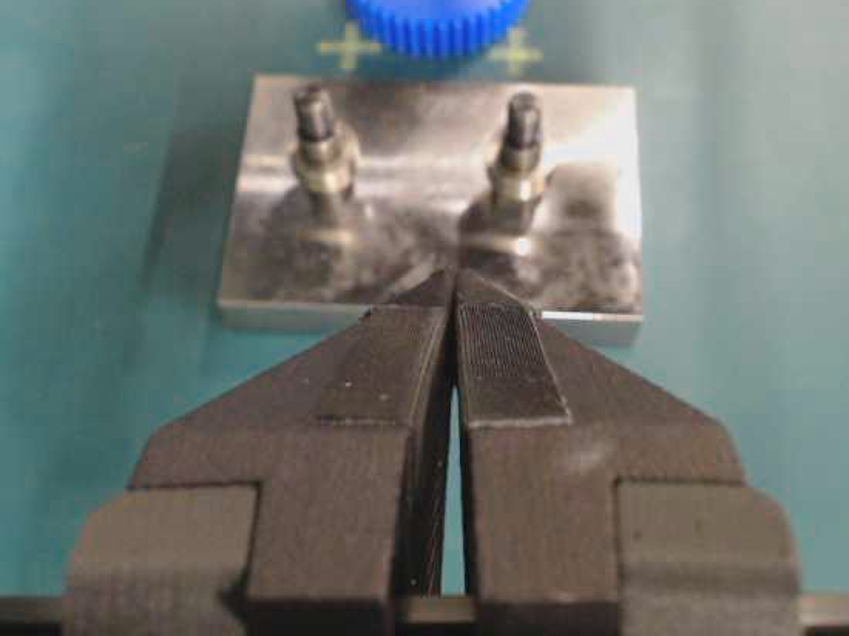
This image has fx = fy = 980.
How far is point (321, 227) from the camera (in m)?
0.36
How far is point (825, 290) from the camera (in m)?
0.37
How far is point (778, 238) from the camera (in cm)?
38.1
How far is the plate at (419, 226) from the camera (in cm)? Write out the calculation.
Actual size ≈ 15.0 cm
Edge pixels: (234, 196), (641, 216)
Apparent size = √((641 − 234)² + (216 − 196)²) = 407 px
Distance from the camera = focal length × actual size / apparent size = 980 × 15.0 / 407 = 36.1 cm
